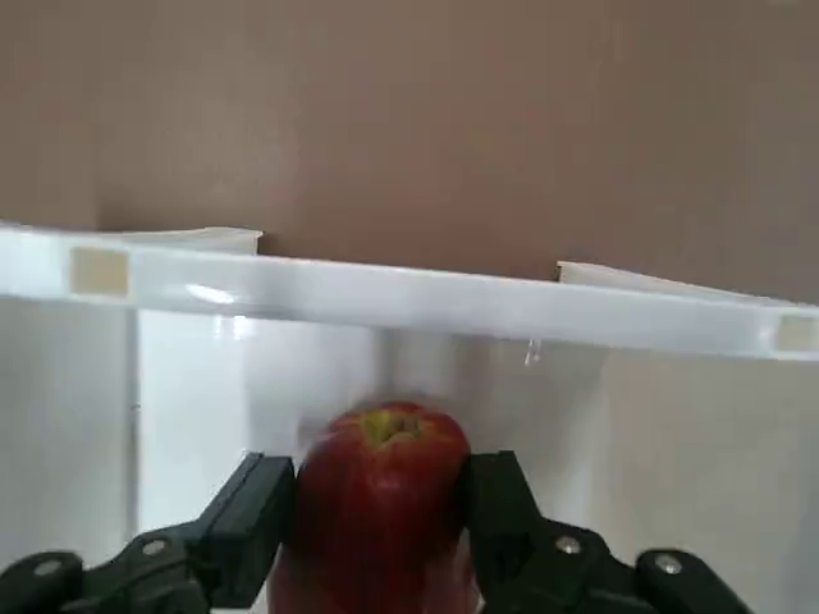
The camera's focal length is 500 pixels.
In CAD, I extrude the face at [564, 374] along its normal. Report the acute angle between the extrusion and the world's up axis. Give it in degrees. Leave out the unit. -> 1
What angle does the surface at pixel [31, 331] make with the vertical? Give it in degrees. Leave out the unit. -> 6
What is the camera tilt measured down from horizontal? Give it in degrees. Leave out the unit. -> 79
